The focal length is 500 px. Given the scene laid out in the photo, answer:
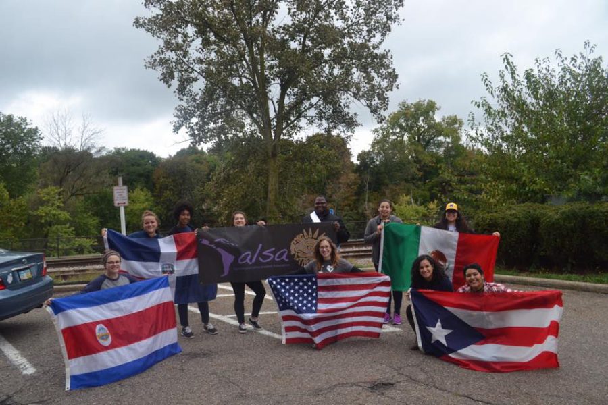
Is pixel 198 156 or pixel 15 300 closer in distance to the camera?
pixel 15 300

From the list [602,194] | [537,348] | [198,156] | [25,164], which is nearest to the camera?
[537,348]

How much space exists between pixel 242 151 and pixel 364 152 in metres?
35.6

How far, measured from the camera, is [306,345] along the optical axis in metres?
6.50

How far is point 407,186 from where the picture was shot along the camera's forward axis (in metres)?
57.8

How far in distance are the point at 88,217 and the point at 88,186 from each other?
207 inches

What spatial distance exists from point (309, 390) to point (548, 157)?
38.0 ft

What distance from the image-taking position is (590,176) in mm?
12703

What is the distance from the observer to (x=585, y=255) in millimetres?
10477

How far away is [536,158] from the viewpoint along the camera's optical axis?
45.7ft

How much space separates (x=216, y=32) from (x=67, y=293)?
574 inches

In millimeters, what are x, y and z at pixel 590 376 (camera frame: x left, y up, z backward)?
(-2930, -1788, -5113)

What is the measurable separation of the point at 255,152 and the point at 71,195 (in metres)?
24.4

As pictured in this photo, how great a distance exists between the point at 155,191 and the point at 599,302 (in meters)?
62.6

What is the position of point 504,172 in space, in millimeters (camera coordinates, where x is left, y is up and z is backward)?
(-5928, 887, -14727)

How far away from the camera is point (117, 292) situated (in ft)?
19.1

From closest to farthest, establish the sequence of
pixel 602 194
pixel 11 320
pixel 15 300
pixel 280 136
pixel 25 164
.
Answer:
pixel 15 300, pixel 11 320, pixel 602 194, pixel 280 136, pixel 25 164

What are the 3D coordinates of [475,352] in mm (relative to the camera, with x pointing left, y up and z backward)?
(-1933, -1682, -5613)

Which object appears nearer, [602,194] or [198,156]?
[602,194]

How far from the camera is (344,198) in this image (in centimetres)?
5150

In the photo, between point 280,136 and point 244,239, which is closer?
point 244,239

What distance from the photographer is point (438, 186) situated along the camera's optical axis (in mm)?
62281

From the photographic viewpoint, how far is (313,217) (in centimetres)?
796
